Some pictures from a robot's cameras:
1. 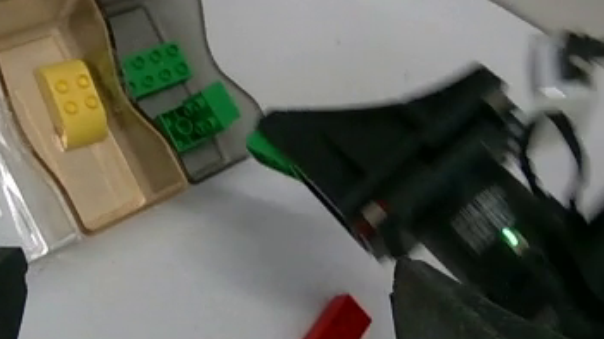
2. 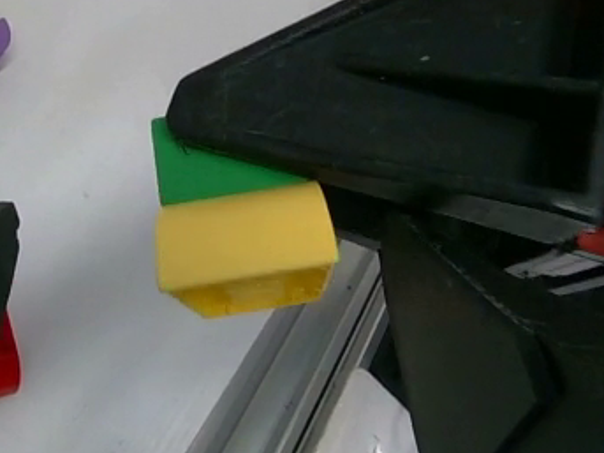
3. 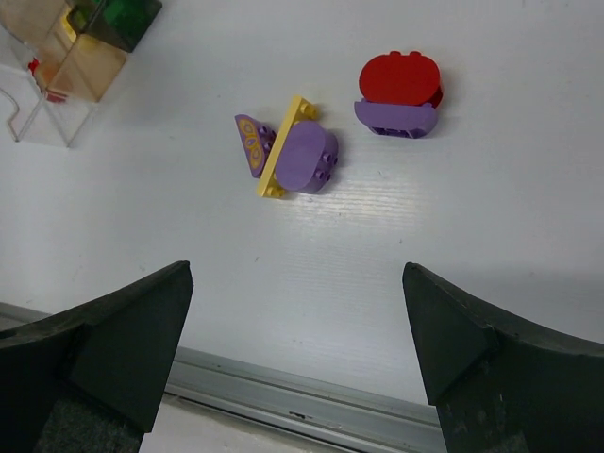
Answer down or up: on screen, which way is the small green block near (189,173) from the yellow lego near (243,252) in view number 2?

up

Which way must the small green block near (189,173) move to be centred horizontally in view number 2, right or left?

right

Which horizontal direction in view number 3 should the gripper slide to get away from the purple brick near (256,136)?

right

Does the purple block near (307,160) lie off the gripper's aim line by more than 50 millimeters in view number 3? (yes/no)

yes

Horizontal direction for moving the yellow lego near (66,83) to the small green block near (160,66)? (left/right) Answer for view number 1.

right

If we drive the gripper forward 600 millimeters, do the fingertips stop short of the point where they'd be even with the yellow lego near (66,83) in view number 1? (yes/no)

no

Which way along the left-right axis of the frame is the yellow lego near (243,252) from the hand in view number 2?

right

